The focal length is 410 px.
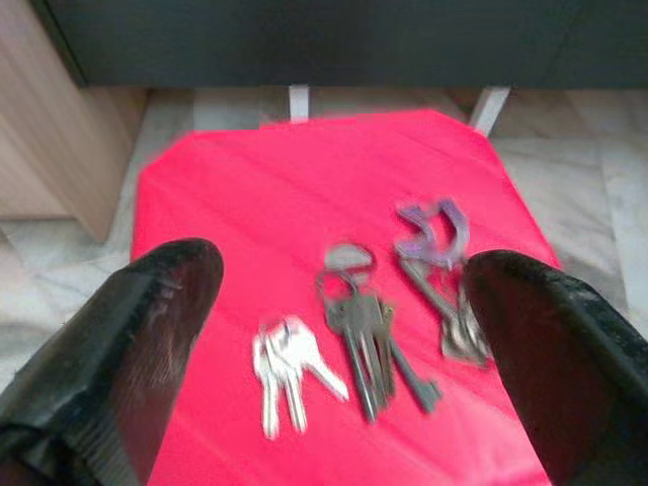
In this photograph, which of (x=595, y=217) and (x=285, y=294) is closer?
(x=285, y=294)

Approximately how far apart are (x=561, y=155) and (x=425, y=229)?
829 millimetres

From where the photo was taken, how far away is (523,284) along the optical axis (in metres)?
0.08

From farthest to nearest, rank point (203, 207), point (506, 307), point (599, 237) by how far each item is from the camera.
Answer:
1. point (599, 237)
2. point (203, 207)
3. point (506, 307)

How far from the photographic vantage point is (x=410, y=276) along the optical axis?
243 millimetres

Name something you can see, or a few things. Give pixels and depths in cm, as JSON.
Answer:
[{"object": "keys", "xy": [349, 344], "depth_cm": 21.6}]

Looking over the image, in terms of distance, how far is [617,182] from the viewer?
2.897 feet

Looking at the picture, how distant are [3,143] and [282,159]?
1.527 ft

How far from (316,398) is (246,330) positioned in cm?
5.2

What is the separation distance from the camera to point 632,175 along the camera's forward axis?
894 mm

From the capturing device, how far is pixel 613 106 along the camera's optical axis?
1008mm

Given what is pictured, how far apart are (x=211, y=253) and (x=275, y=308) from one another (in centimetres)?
14.0

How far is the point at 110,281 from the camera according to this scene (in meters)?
0.07

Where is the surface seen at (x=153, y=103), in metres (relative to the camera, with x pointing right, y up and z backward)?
(-0.396, 0.311, -0.950)

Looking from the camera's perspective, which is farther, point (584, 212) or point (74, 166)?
point (584, 212)

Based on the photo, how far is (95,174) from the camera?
2.368 feet

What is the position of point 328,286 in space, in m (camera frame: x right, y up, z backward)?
(0.003, -0.029, -0.241)

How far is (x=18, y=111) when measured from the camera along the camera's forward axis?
1.741ft
